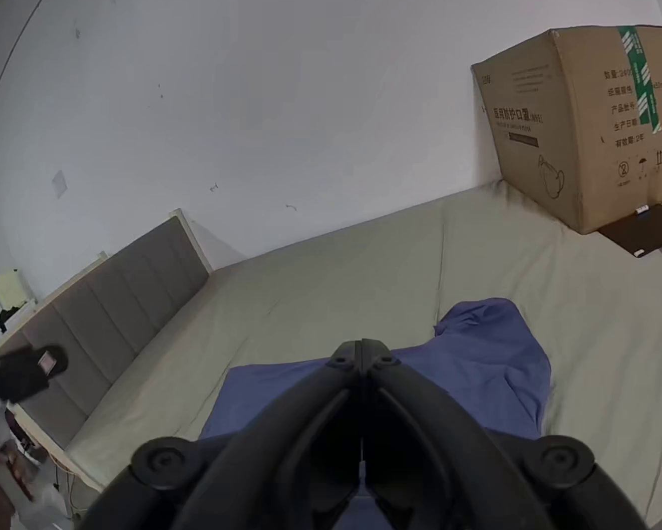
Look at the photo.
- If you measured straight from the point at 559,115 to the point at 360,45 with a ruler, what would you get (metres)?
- Looks like 0.782 metres.
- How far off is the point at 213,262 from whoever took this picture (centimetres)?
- It's 148.1 centimetres away.
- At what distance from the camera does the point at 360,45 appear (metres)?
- Its depth is about 0.865 metres.
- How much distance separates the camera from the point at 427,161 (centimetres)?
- 105.2 centimetres from the camera.
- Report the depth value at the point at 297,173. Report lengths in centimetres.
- It's roughly 117.1 centimetres from the lens.
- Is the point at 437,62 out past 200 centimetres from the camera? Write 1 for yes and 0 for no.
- 0
